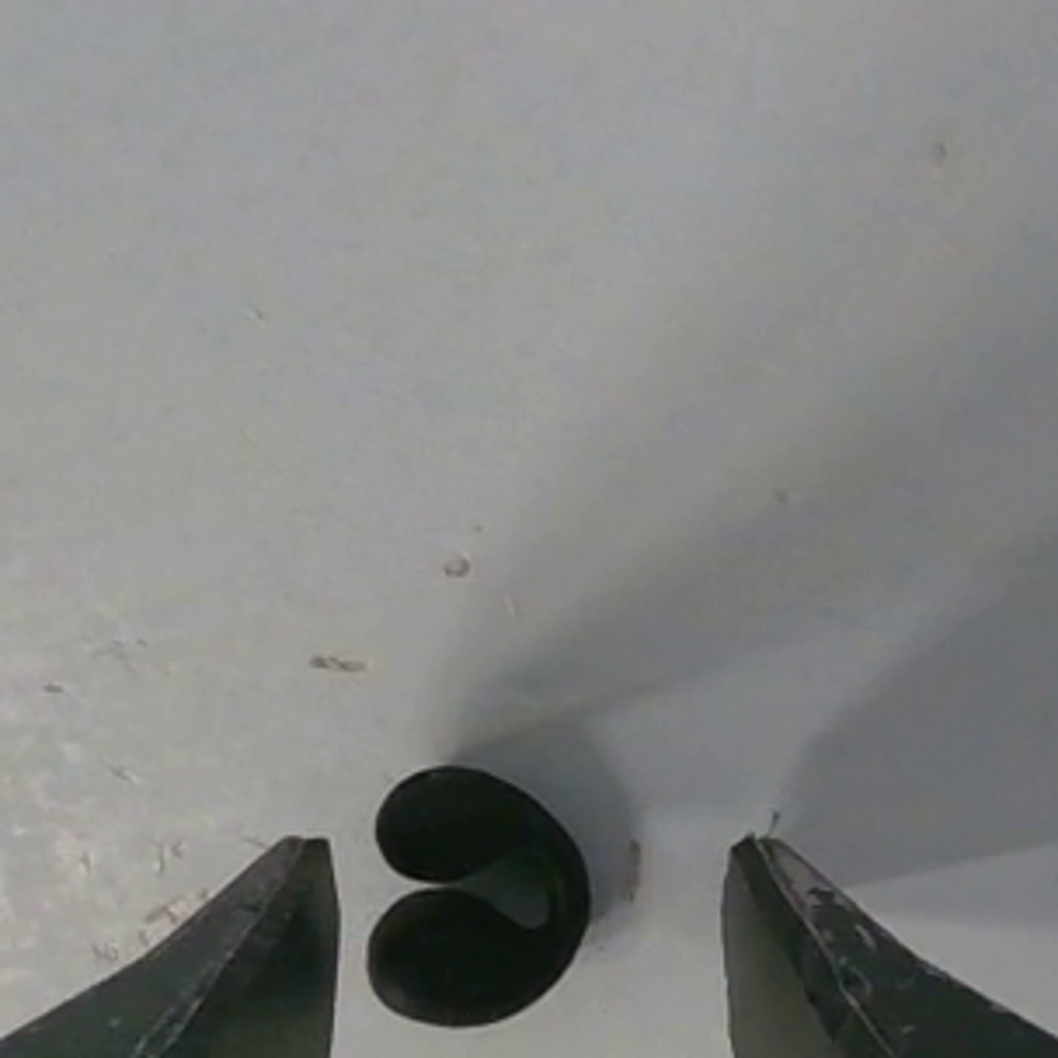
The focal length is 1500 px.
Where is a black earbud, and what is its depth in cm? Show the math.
Position in the image: (475, 941)
Endpoints: (474, 1023), (489, 773)
Apparent size = sqrt((489 - 474)**2 + (1023 - 773)**2) = 250 px
Physical size ~ 2.6 cm
Depth = focal length * physical size / apparent size = 1500 * 2.6 / 250 = 15.6 cm
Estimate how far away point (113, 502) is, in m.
0.156
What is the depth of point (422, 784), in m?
0.153
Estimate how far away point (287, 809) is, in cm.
16.4
